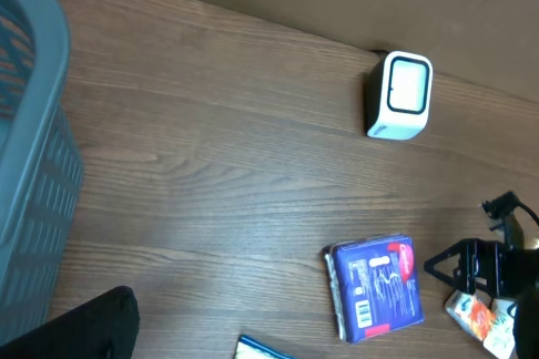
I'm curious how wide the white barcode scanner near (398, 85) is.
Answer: Roughly 10.5 centimetres.
